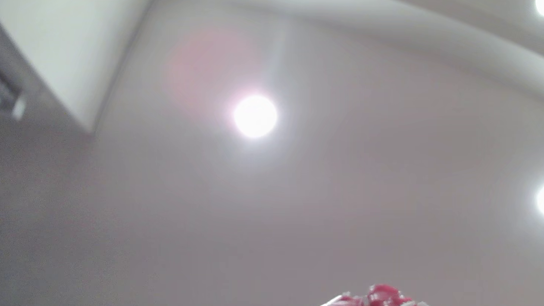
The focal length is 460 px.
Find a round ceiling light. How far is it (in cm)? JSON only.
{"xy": [255, 111], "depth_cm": 118.3}
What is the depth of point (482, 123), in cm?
128.7
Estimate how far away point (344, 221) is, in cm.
116.7
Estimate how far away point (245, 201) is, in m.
1.137
